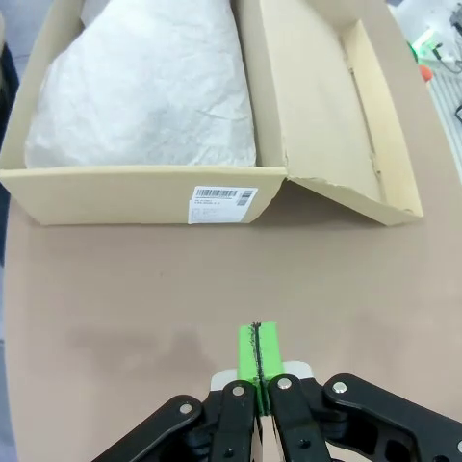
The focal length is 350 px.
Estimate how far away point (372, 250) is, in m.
0.388
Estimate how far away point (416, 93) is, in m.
0.490
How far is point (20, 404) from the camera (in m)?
0.265
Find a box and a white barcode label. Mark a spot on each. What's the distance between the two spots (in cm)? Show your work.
Box: pixel (330, 137), depth ≈ 32.4 cm
White barcode label: pixel (215, 204), depth ≈ 29.0 cm
Difference across the image ≈ 13.1 cm
Depth difference = 32.4 - 29.0 = 3.4 cm
Total distance = sqrt(difference across the image^2 + depth difference^2) = sqrt(13.1^2 + 3.4^2) = 13.5 cm
